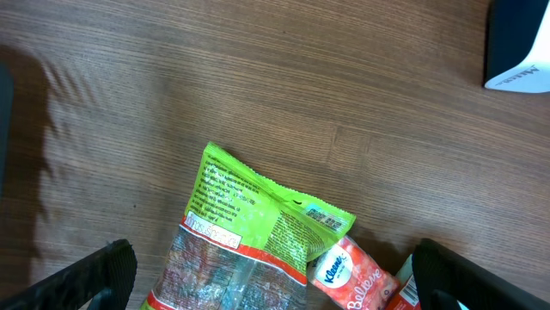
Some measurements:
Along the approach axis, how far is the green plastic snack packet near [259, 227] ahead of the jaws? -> 10.4 centimetres more.
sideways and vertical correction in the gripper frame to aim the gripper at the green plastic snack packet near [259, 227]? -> Shift 1.3 centimetres left and 7.7 centimetres down.
